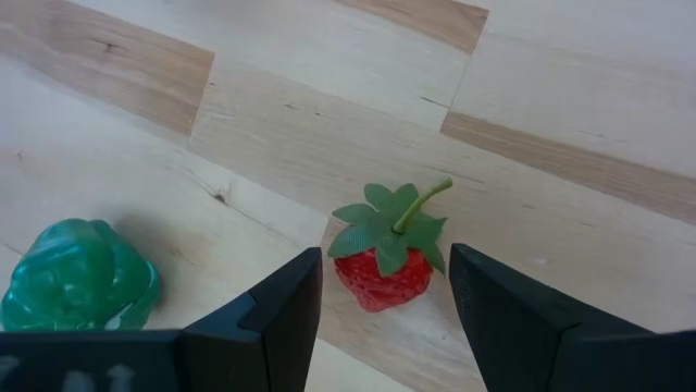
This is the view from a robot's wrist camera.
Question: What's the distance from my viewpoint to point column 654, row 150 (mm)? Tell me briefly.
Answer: The camera sees point column 654, row 150 at a depth of 106 mm.

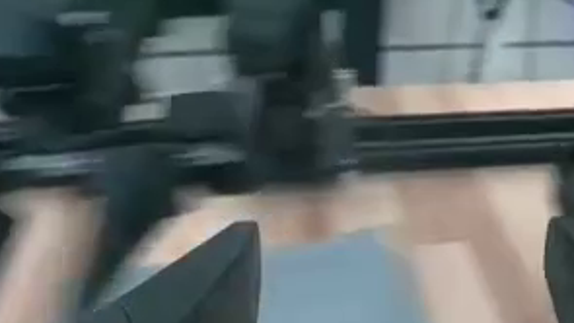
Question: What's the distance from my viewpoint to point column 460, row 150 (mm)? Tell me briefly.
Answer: The camera sees point column 460, row 150 at a depth of 593 mm.

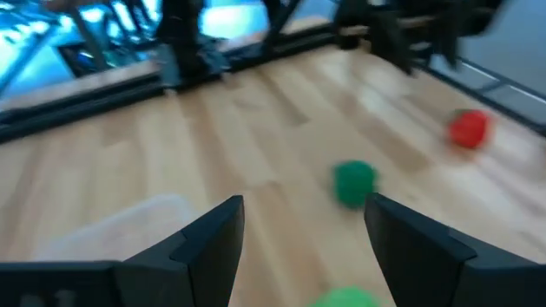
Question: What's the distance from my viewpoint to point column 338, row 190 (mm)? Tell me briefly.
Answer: The camera sees point column 338, row 190 at a depth of 294 mm.

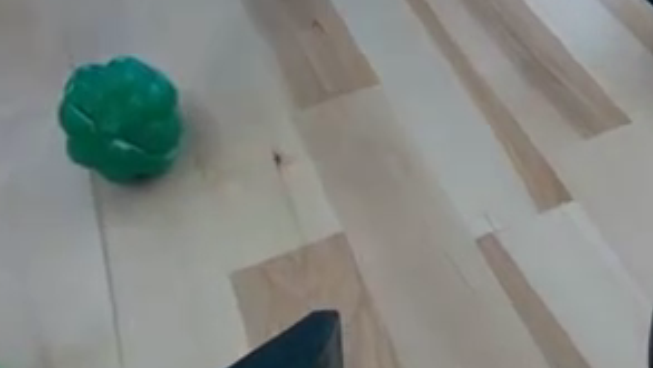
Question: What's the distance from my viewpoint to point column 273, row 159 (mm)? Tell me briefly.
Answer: The camera sees point column 273, row 159 at a depth of 321 mm.

